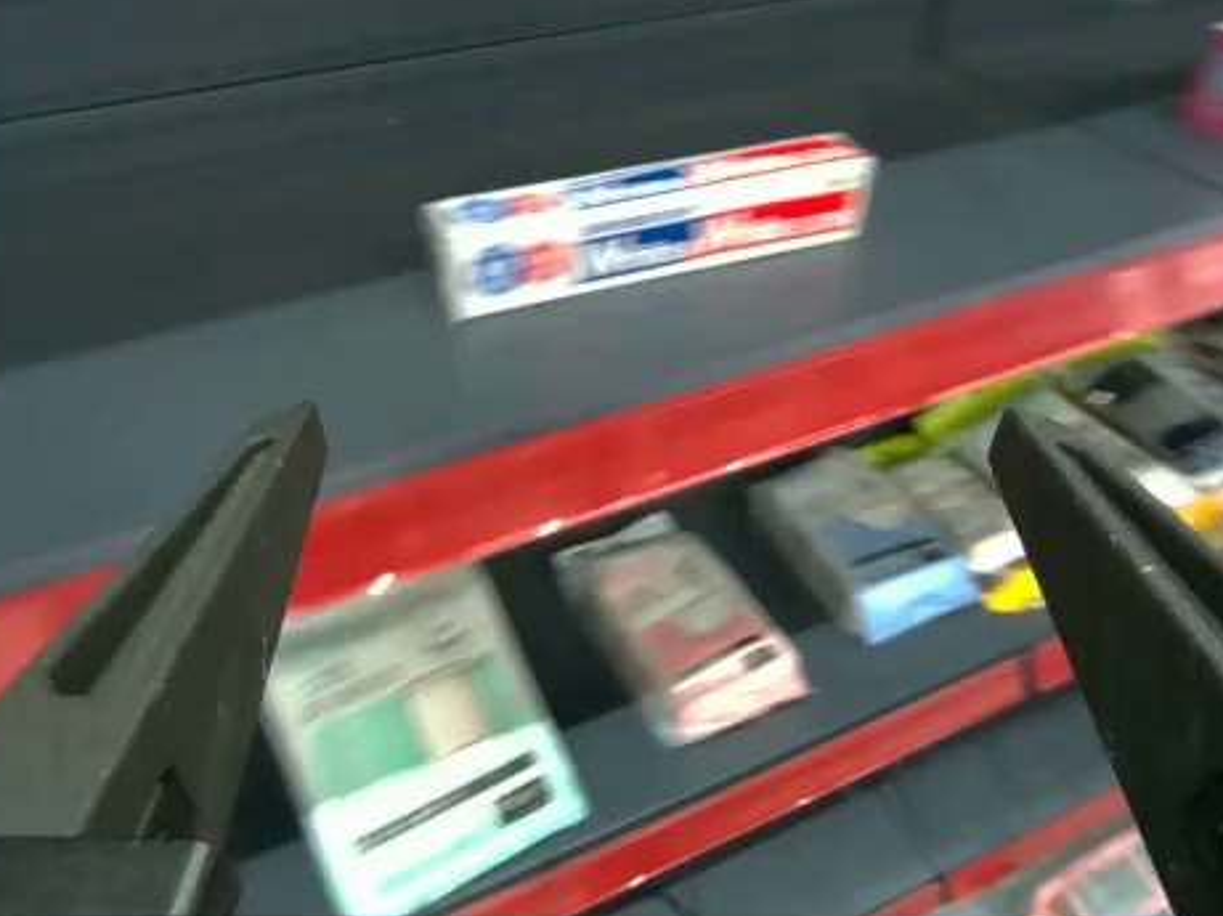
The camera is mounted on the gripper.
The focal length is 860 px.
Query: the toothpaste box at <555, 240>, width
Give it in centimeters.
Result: 4.9 centimeters.
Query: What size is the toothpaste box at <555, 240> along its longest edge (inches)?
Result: 8.1 inches.
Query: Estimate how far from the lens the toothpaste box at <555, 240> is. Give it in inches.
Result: 14.6 inches.
